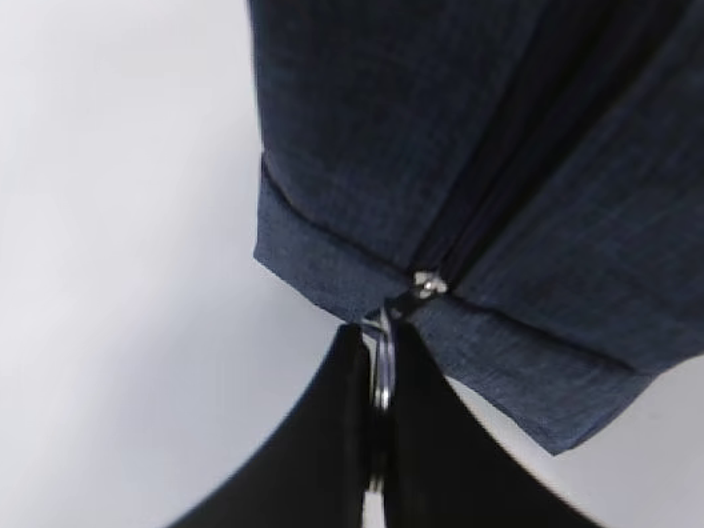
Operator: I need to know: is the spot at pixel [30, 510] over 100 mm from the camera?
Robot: yes
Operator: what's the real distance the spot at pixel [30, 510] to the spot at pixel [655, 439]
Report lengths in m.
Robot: 0.201
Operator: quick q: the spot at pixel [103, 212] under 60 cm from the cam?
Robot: yes
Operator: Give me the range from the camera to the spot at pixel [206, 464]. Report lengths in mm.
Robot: 218
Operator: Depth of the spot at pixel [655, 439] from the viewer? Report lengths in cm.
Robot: 21.4
